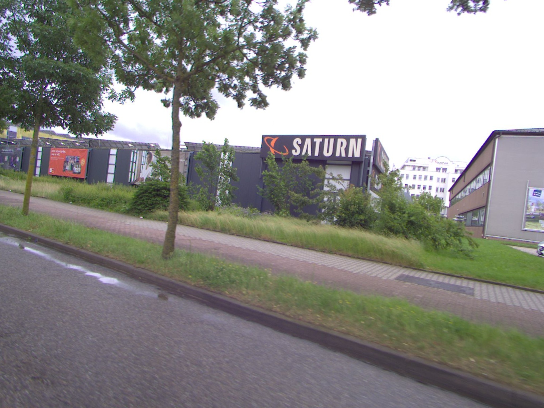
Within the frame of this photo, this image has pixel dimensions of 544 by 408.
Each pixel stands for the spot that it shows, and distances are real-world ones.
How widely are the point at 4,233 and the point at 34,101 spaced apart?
4.34m

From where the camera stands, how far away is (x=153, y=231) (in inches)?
478

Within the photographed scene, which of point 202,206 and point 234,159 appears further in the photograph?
point 234,159

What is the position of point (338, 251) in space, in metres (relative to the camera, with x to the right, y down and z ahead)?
(2.24, 1.56, 11.28)

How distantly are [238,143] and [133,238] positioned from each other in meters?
26.7

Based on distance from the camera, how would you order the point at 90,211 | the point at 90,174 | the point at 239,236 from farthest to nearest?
1. the point at 90,174
2. the point at 90,211
3. the point at 239,236

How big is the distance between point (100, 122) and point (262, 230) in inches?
279

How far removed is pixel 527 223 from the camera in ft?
101

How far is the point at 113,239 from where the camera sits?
8403 millimetres

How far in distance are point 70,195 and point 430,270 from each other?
20.2 metres

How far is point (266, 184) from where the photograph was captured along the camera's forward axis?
21.3 metres

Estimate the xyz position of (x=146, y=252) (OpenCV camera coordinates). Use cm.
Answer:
(-272, 101, 727)

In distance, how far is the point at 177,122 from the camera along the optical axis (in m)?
7.16

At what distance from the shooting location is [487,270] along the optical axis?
32.8 ft

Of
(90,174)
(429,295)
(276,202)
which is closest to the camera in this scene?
(429,295)

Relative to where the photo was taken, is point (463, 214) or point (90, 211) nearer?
point (90, 211)

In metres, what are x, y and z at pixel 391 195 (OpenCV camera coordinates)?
(5.23, -0.34, 14.61)

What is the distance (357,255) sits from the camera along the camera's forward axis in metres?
10.9

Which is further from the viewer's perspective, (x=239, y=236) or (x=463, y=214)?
(x=463, y=214)

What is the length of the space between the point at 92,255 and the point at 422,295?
6.97 m

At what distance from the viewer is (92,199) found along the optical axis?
19.5 metres

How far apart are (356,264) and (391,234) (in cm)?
464

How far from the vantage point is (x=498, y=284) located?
8.79m
